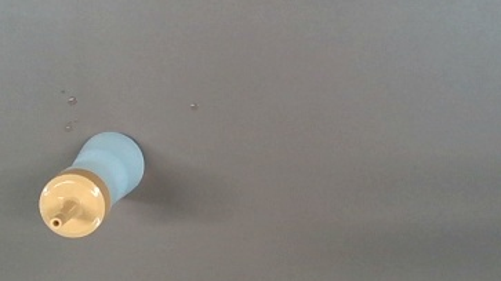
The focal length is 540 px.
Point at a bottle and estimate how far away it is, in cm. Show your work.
Pixel: (76, 200)
Edges: (71, 165), (113, 204)
Apparent size = sqrt((113 - 71)**2 + (204 - 165)**2) = 57 px
Physical size ~ 4.6 cm
Depth = focal length * physical size / apparent size = 540 * 4.6 / 57 = 43.6 cm
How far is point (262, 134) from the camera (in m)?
0.573
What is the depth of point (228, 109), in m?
0.570
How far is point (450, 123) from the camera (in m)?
0.566
